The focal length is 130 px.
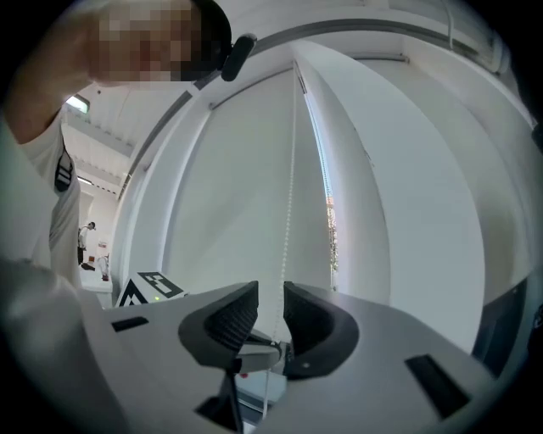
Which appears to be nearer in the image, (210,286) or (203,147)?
(210,286)

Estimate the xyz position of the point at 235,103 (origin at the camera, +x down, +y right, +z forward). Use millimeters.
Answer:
(-790, -246, 696)

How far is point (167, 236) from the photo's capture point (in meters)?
0.55

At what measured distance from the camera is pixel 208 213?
0.45m

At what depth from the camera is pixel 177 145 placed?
0.63m

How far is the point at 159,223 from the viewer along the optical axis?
530 millimetres

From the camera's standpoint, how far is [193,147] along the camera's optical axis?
71.9 centimetres

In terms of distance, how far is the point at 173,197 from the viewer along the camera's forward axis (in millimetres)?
614

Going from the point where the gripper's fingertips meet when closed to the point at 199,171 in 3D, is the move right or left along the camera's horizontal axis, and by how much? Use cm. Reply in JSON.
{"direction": "left", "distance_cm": 34.8}

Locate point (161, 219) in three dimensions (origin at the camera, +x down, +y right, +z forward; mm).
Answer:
(10, -565, 545)

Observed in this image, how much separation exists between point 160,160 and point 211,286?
0.70 metres

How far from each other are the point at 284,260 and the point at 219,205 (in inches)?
11.60

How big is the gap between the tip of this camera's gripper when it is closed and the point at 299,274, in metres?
0.19

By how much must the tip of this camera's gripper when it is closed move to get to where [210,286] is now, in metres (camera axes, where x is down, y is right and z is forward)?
(0.163, -0.182, 0.246)

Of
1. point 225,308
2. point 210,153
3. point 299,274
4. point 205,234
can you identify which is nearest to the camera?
point 225,308

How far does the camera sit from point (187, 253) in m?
0.44

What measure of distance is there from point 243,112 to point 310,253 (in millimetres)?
778

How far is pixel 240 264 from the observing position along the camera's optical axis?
0.33 m

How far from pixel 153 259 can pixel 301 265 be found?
0.68m

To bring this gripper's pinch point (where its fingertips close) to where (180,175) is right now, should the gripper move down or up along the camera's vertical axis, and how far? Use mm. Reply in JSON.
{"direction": "up", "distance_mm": 311}

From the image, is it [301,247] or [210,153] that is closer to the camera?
[301,247]

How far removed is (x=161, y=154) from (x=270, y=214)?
734mm

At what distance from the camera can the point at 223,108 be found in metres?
0.75

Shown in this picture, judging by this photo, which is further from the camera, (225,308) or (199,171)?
(199,171)

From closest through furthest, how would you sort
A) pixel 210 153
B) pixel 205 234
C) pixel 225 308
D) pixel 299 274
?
pixel 225 308 < pixel 299 274 < pixel 205 234 < pixel 210 153

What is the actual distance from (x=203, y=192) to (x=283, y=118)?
45.1cm

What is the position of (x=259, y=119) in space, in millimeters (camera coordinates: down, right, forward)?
(-447, -54, 499)
